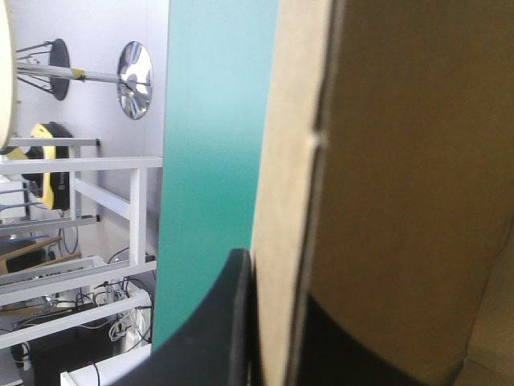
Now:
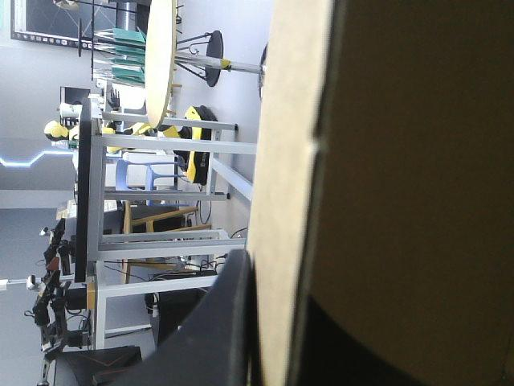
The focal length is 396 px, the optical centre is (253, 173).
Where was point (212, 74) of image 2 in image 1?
[59, 86]
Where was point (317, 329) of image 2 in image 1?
on the gripper
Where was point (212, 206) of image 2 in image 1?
[79, 232]
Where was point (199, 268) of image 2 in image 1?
[74, 303]
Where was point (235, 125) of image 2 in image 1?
[96, 140]
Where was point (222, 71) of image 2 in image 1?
[73, 82]
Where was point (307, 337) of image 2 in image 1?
on the gripper
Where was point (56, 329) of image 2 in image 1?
out of view
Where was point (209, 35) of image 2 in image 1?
[50, 44]
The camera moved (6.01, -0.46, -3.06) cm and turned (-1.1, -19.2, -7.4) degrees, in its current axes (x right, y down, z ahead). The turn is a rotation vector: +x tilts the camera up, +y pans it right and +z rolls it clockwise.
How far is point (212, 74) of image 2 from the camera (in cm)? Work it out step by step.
Match in image 1: (59, 86)
Lens distortion: small
Without the rotation = (59, 86) rotated by (1.1, 19.2, 7.4) degrees = (216, 72)
Disparity in x = 216 - 212 = 4 px, too small to triangulate
Estimated depth ≈ 362.2 cm
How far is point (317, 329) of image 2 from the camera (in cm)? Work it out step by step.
Match in image 1: it moves with the camera, so can't triangulate
Estimated depth ≈ 7.5 cm
